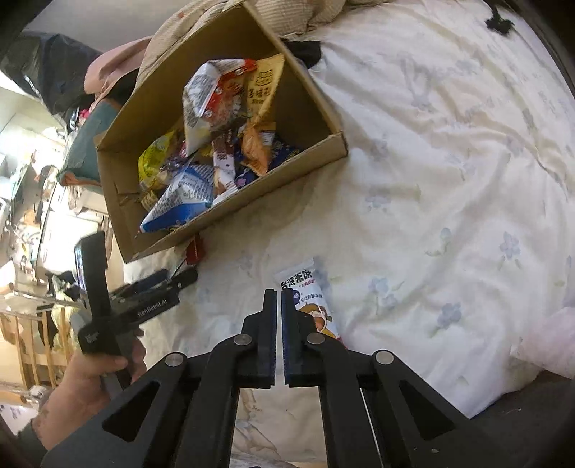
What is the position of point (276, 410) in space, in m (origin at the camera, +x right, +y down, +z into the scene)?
(-0.002, 0.171, 0.173)

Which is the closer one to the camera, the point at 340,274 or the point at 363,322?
the point at 363,322

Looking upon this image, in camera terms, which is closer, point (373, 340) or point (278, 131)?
point (373, 340)

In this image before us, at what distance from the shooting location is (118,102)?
0.62 metres

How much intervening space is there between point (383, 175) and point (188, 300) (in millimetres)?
273

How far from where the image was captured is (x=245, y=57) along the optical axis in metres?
0.21

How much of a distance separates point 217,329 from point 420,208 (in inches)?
9.57

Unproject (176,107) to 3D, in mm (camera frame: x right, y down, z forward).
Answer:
(-144, -186, 248)

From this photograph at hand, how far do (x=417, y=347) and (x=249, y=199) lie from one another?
8.06 inches

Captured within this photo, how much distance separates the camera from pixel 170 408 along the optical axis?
0.04 metres

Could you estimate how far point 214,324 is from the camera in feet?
0.79

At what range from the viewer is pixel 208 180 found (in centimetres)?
22.8

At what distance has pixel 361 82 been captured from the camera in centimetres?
20.0

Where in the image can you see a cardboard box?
[280, 176]

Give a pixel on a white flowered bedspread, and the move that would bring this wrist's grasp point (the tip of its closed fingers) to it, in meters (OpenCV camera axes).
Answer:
(449, 162), offset (0.147, -0.103, 0.012)

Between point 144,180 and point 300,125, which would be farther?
point 144,180

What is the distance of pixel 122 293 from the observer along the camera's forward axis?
0.744 feet

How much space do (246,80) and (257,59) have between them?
8.7cm

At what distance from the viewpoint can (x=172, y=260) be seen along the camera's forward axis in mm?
302
